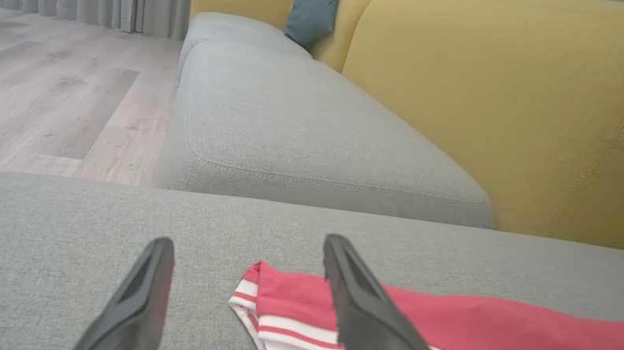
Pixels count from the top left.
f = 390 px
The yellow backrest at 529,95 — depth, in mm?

756

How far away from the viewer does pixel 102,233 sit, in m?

0.273

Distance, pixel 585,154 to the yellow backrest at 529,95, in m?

0.154

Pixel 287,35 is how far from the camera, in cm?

201.8

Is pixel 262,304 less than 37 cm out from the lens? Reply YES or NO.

YES

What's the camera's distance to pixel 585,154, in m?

0.651

